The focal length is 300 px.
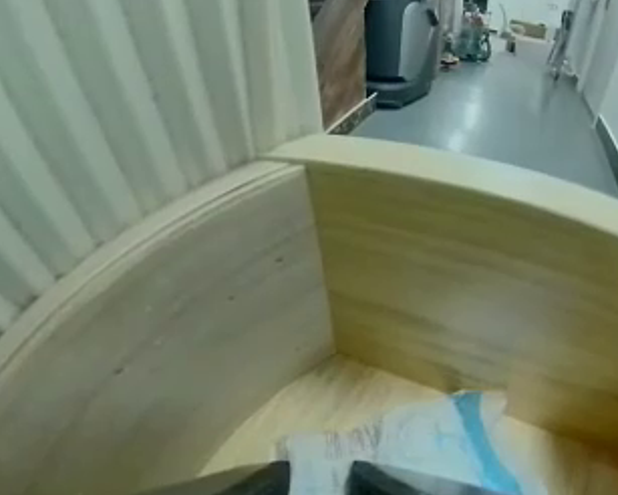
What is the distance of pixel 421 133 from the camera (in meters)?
1.446

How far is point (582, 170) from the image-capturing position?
117.9 centimetres

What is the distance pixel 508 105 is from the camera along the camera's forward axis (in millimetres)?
1736

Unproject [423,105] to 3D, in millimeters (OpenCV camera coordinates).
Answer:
(657, -857, 1716)

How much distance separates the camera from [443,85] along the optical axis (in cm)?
200.6

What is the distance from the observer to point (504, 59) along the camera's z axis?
2.787 metres

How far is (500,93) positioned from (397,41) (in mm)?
994

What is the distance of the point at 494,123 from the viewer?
152.2cm

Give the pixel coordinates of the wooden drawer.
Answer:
(544, 312)

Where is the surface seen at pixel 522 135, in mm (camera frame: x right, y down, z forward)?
(1104, -640, 1417)

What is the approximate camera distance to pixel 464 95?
72.81 inches

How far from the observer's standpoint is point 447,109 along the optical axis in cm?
166.8
